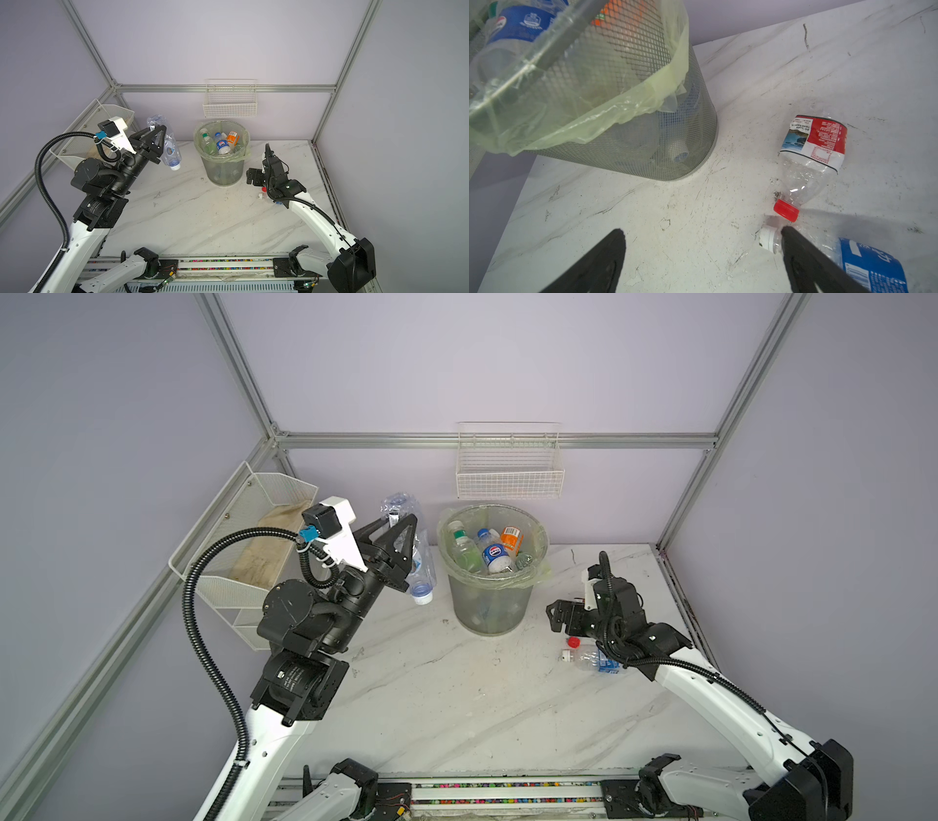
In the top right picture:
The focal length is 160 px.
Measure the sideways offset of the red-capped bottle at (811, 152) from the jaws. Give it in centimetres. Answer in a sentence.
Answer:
The arm's lateral step to align the jaws with the red-capped bottle at (811, 152) is 16.0 centimetres to the right.
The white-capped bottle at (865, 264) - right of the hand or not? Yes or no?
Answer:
yes
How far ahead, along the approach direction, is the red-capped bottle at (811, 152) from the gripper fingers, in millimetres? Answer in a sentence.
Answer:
The fingertips would come level with the red-capped bottle at (811, 152) after a forward move of 147 millimetres.
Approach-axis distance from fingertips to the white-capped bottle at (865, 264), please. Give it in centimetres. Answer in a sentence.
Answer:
The approach depth from the fingertips to the white-capped bottle at (865, 264) is about 4.0 centimetres.
